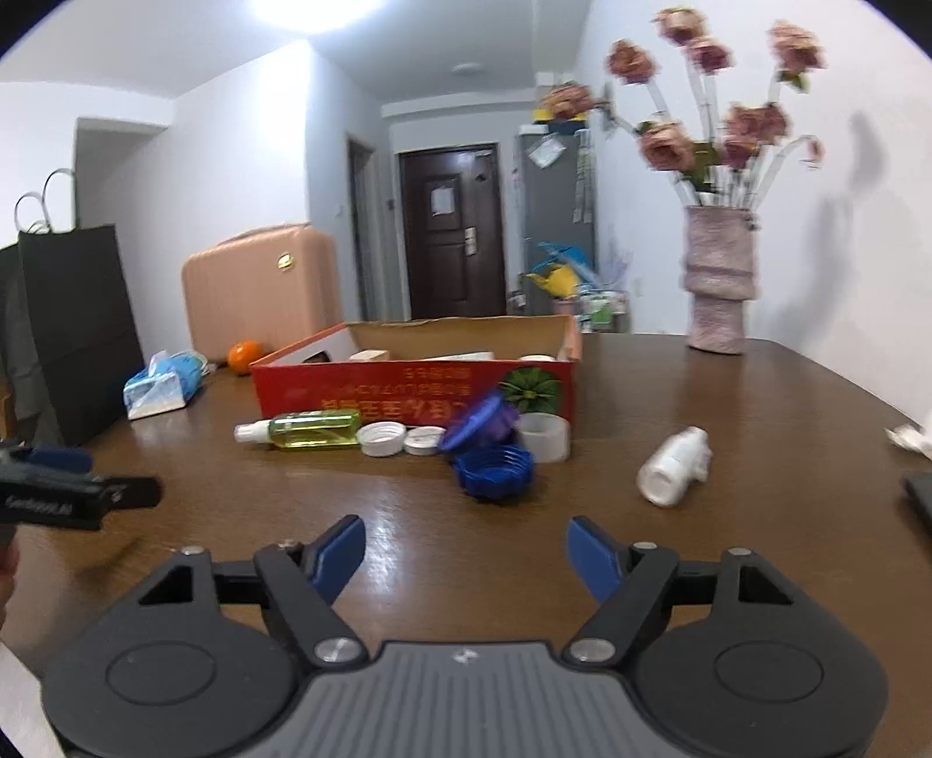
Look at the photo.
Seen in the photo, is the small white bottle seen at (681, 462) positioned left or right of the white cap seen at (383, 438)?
Right
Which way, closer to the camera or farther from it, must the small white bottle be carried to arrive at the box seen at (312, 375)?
Farther
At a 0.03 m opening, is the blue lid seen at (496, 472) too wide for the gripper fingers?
Yes
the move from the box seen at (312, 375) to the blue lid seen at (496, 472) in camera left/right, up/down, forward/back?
Right 0.169 m / down 0.078 m / back 0.112 m
